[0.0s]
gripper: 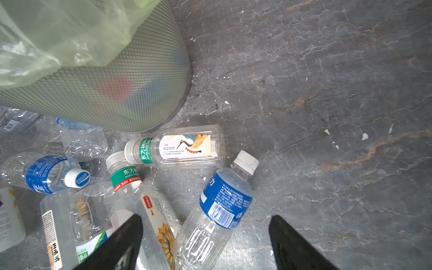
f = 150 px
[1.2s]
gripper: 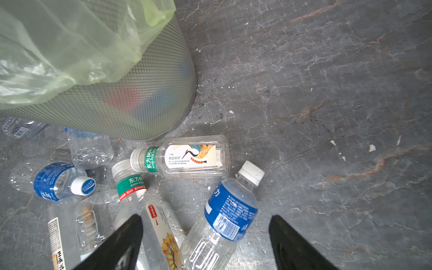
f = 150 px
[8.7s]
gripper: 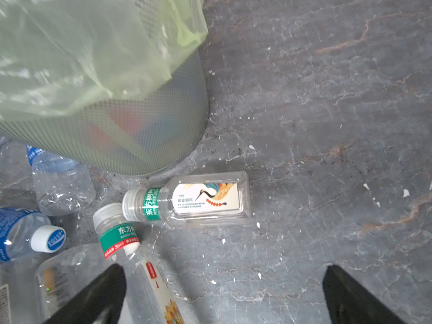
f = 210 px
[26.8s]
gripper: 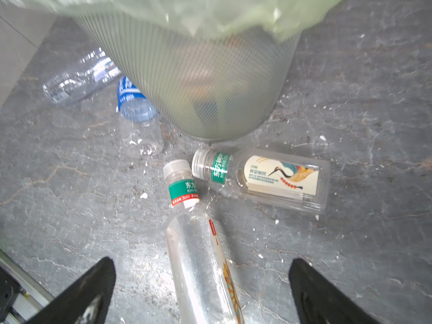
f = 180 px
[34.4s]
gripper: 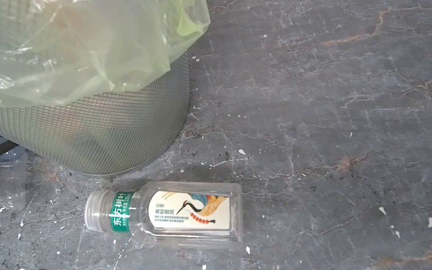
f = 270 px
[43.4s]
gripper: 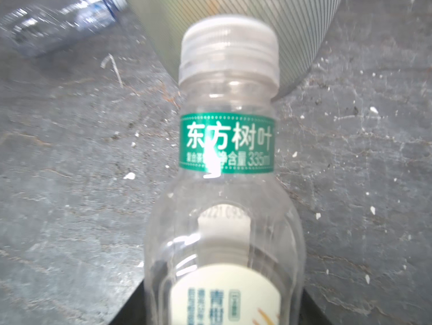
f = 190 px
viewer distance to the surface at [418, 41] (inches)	9.1
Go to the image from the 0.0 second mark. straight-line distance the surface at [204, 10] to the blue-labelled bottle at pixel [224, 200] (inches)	13.8
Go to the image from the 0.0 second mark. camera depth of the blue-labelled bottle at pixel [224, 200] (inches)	7.4
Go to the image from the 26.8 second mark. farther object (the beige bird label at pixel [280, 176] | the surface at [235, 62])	beige bird label at pixel [280, 176]
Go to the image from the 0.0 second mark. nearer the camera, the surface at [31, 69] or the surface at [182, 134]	surface at [31, 69]
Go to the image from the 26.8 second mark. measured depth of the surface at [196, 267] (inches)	7.7
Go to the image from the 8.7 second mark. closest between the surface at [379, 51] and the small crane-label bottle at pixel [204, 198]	small crane-label bottle at pixel [204, 198]
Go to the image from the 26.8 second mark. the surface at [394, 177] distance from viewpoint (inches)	9.8
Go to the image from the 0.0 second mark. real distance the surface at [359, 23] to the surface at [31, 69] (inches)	16.2
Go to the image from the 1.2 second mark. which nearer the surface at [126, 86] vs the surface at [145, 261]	surface at [126, 86]
